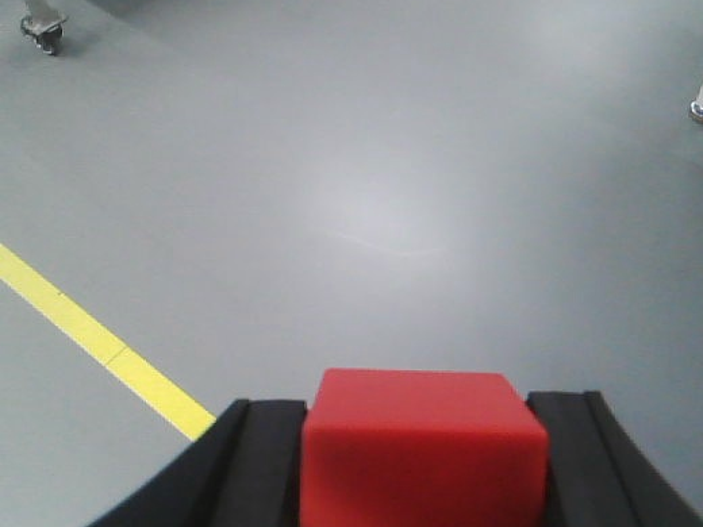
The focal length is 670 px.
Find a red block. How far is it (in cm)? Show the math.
Location: (425, 464)
Edges: (302, 498), (542, 498)
Size in pixels = 542 - 302 = 240 px
Physical size ≈ 3.6 cm
Depth = focal length · physical size / size in pixels = 670 · 3.6 / 240 = 10.1 cm
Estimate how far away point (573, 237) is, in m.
1.40
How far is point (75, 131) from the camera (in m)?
1.57
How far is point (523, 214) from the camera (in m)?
1.43
